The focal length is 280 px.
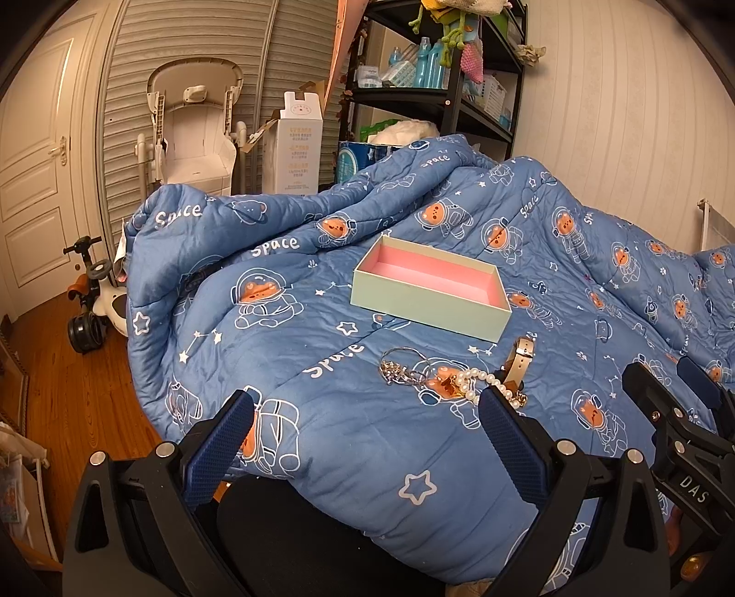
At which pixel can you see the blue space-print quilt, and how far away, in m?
(321, 459), 0.182 m

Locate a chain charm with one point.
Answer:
[400,370]

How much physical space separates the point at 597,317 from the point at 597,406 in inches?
9.68

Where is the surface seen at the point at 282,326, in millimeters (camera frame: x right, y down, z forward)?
(-89, 18, 287)

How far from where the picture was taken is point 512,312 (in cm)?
39.9

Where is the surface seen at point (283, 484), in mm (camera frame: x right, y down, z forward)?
(-71, 148, 197)

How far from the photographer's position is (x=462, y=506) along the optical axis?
154mm

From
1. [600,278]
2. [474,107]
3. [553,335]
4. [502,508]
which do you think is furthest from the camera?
[474,107]

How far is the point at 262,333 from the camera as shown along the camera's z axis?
271mm

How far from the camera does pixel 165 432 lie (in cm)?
26.5

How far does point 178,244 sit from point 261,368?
200 mm

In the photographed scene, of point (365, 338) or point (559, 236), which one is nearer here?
point (365, 338)

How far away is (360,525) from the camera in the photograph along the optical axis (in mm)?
160

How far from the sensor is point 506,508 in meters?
0.149

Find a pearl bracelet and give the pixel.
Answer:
[477,383]

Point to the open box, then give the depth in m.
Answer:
[428, 298], 0.326 m

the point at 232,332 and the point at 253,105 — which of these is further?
the point at 253,105

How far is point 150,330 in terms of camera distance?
269mm

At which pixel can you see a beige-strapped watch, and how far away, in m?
(516,363), 0.248 m

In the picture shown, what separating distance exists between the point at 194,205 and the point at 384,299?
280mm

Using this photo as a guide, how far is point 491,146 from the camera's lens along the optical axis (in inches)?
50.50

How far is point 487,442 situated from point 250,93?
1.687m
